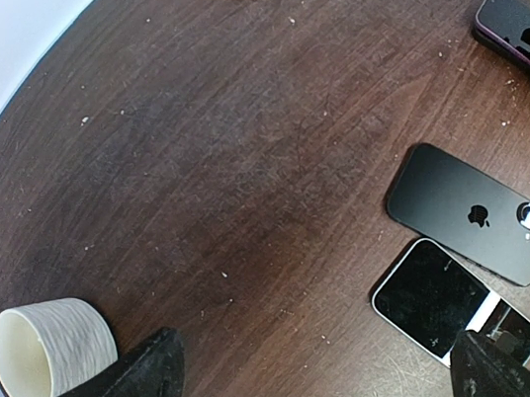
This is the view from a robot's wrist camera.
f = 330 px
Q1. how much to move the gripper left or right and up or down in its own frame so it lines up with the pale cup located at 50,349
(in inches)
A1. It's 7.8 in to the left and 3.9 in down.

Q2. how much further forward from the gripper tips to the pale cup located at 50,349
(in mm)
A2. Around 41 mm to go.

